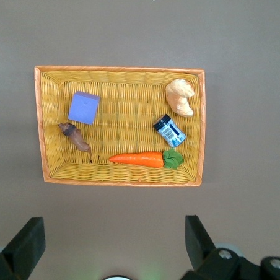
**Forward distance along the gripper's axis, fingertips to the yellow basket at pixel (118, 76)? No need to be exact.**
42 centimeters.

